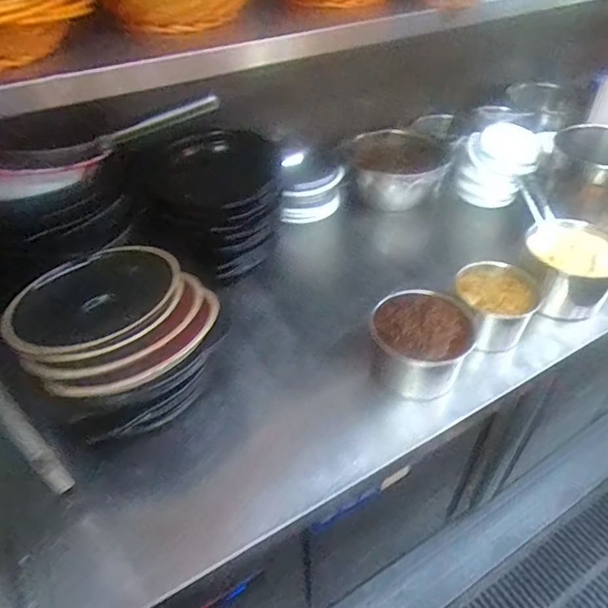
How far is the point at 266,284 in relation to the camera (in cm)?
108.6

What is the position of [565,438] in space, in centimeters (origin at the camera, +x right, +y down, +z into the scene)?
(82.5, 42.5, 151.7)

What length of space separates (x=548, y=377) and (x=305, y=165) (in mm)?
723

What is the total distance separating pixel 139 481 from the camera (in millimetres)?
809

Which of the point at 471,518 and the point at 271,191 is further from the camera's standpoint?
the point at 471,518

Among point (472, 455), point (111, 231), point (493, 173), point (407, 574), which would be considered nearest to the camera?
point (111, 231)

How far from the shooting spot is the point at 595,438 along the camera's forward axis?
1.564 m

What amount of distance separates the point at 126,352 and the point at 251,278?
0.452m

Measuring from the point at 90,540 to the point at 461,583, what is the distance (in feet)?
3.549

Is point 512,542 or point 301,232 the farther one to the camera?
point 512,542

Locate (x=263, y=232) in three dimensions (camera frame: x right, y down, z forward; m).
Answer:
(-0.083, -0.147, 0.990)

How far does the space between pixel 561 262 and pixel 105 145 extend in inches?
34.45

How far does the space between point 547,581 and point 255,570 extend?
39.55 inches

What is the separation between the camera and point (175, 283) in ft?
2.309

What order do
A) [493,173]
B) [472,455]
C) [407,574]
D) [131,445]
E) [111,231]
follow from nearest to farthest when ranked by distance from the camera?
1. [131,445]
2. [111,231]
3. [472,455]
4. [493,173]
5. [407,574]

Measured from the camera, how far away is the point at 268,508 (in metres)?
0.709

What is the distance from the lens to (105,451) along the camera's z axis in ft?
2.444

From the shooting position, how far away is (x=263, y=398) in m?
0.894

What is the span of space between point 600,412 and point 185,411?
1.337 meters

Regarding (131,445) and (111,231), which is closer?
(131,445)

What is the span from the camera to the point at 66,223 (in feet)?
2.592

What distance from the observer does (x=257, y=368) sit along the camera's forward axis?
865 millimetres

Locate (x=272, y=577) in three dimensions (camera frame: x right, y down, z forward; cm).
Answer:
(-5.7, 49.8, 87.4)
